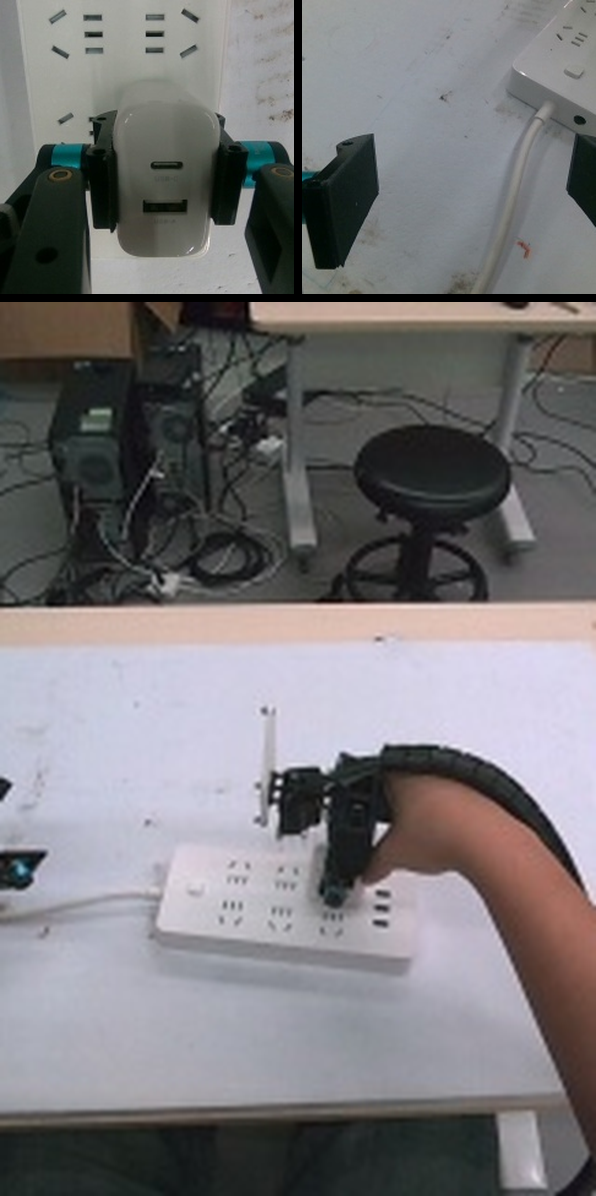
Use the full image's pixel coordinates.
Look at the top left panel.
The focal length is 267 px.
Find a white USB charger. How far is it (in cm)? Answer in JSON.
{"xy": [166, 178], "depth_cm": 9.0}
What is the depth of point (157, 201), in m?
0.093
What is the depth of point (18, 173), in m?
0.161
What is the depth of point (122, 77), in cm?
11.4
